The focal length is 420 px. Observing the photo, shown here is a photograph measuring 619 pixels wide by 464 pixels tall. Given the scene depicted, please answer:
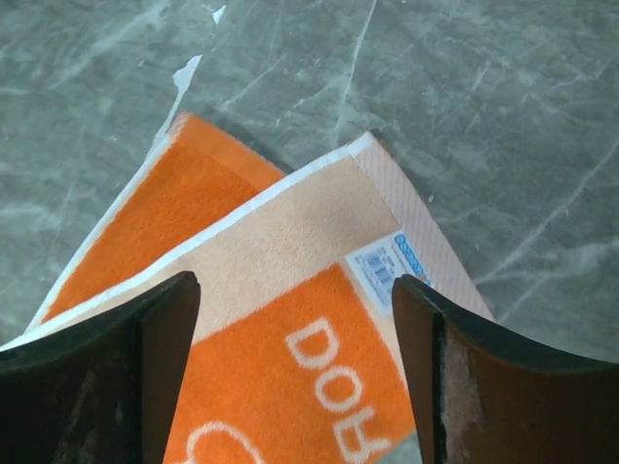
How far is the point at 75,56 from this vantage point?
0.234 meters

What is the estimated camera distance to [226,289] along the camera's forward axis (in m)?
0.228

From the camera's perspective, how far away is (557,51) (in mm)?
207

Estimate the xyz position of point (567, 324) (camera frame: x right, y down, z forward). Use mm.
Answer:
(134, 48, 216)

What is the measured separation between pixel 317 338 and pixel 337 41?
15.7 centimetres

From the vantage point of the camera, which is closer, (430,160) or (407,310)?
(407,310)

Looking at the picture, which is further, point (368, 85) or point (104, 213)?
point (104, 213)

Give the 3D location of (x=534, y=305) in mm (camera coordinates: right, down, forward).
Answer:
(117, 39, 218)

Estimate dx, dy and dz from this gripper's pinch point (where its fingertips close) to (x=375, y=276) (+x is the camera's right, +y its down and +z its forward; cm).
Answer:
(4.0, 0.6, 7.1)

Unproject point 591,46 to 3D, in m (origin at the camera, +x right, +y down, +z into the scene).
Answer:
(0.140, -0.092, 0.205)

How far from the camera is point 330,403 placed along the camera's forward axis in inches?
8.74

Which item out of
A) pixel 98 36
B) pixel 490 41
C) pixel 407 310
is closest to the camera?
pixel 407 310

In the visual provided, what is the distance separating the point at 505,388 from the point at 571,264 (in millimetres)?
183

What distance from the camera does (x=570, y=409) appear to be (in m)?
0.051

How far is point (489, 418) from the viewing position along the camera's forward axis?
69 millimetres

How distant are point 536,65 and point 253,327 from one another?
0.652 ft

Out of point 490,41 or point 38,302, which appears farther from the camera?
point 38,302

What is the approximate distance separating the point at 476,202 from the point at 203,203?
144mm

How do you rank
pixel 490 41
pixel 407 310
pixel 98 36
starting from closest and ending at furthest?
pixel 407 310 < pixel 490 41 < pixel 98 36

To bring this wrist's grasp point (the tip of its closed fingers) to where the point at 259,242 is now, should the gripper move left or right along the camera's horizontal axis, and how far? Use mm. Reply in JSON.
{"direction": "left", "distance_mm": 22}

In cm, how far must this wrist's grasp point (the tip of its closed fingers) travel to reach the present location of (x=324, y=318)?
7.9

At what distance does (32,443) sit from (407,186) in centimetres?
18.8

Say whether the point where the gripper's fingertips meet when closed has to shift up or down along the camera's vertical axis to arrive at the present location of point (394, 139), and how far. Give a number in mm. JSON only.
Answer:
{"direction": "up", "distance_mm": 66}

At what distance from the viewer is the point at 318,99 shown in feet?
0.728

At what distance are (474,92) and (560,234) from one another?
85mm

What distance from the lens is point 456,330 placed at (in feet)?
0.294

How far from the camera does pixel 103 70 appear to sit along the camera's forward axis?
233 millimetres
